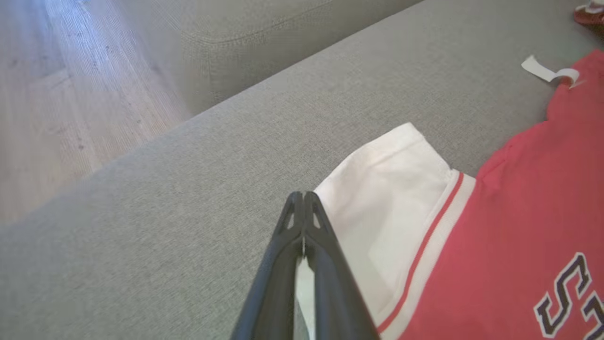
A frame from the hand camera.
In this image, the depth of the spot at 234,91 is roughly 34.7 centimeters.
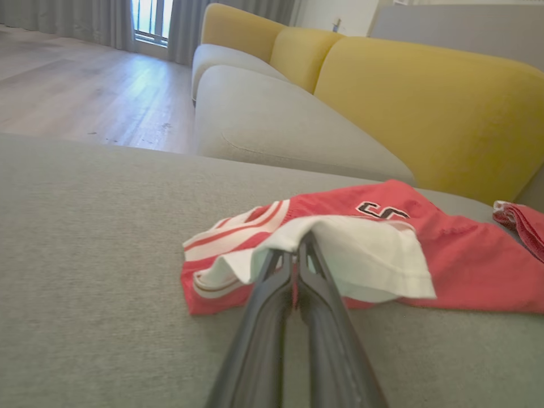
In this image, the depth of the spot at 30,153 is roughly 28.1 centimeters.
